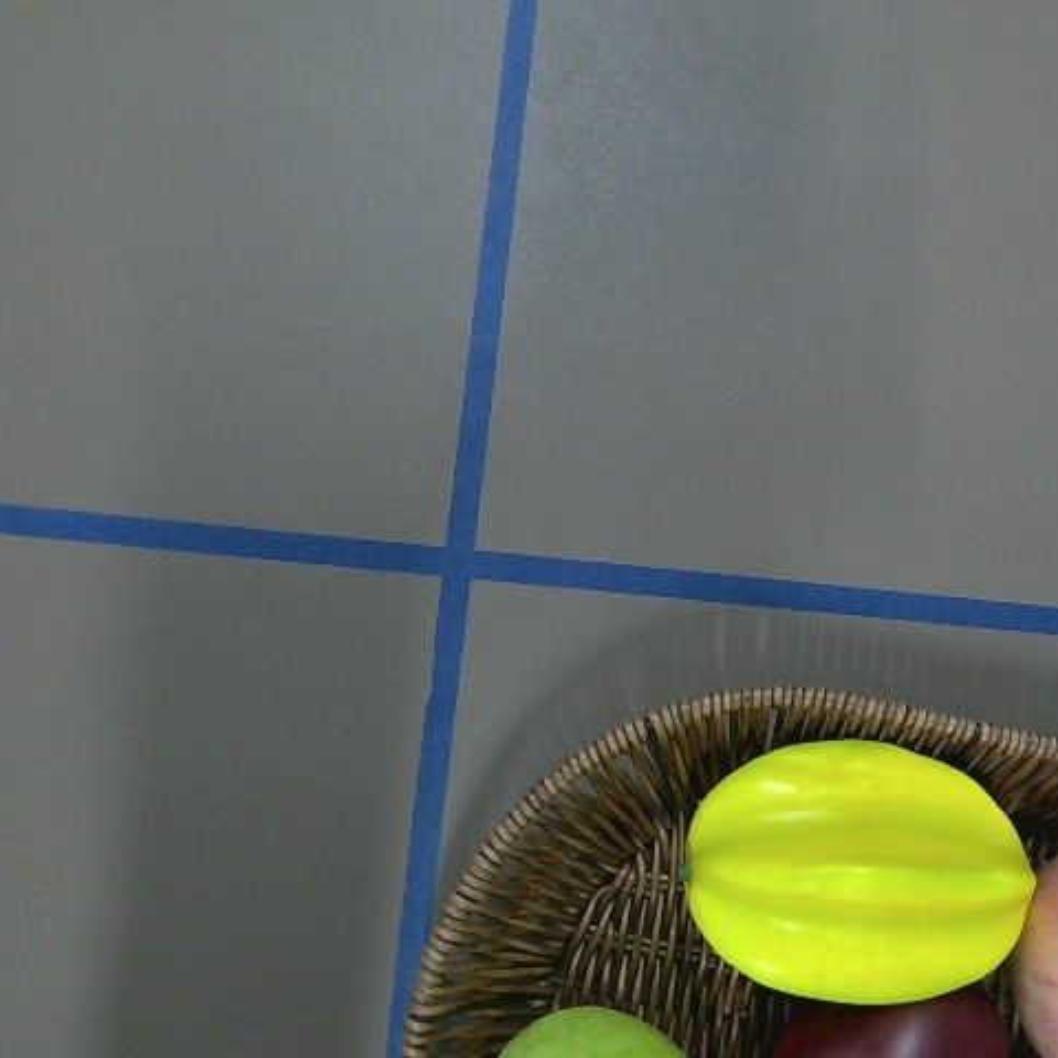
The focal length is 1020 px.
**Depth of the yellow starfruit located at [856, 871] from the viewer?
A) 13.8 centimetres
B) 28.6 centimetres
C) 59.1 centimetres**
B

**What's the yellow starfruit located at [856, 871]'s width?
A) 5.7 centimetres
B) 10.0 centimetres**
B

